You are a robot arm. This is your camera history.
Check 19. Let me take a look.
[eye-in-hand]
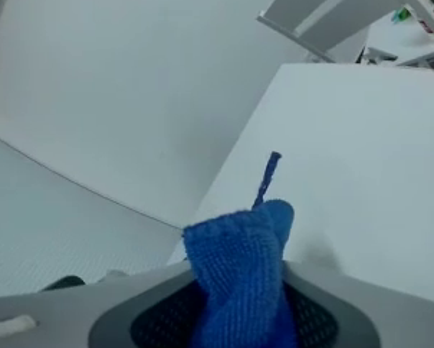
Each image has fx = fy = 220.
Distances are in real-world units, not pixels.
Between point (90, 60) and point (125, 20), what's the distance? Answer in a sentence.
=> In the real scene, point (90, 60) and point (125, 20) are separated by 344 mm, point to point.
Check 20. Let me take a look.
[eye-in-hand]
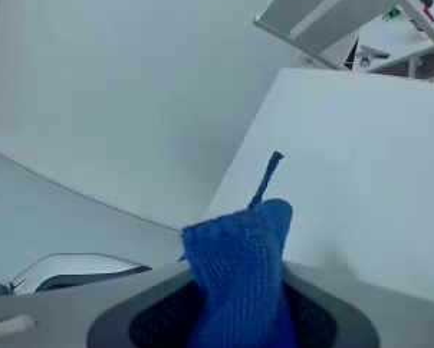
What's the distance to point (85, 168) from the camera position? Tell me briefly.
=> In camera coordinates, point (85, 168) has a depth of 1402 mm.
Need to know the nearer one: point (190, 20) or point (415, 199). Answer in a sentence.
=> Between point (190, 20) and point (415, 199), the one closer to the camera is point (415, 199).
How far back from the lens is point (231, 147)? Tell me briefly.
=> Point (231, 147) sits 1419 mm from the camera.
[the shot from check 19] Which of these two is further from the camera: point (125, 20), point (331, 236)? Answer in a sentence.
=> Between point (125, 20) and point (331, 236), the object deeper in the scene is point (125, 20).
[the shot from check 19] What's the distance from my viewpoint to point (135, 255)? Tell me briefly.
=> Measured from the camera, point (135, 255) is 1155 mm away.
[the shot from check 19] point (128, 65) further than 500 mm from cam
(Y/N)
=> Y
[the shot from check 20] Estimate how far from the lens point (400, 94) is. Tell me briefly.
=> In camera coordinates, point (400, 94) has a depth of 137 mm.
